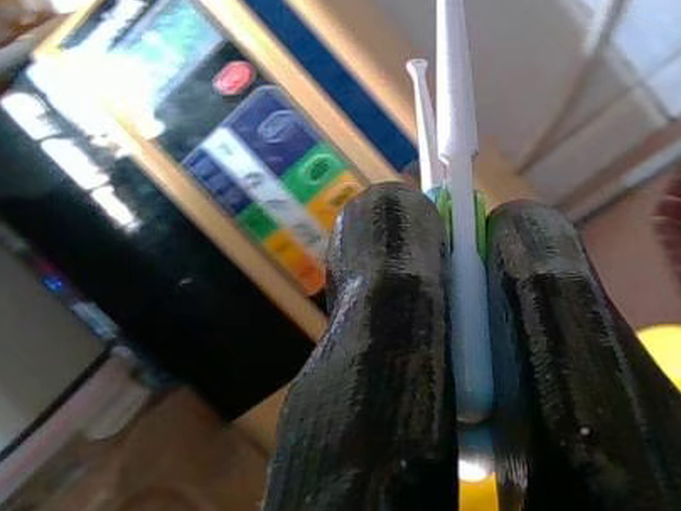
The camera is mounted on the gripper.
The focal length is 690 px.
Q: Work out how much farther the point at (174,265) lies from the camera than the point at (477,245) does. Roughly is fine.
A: around 0.31 meters
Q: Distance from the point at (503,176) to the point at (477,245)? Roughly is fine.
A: around 0.33 meters
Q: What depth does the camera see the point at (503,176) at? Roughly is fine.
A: around 0.41 meters
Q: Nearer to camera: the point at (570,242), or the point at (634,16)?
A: the point at (570,242)
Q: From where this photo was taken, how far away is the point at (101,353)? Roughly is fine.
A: around 0.43 meters
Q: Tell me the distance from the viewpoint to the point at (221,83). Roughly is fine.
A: around 0.35 meters
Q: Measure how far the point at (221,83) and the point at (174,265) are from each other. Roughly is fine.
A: around 0.11 meters
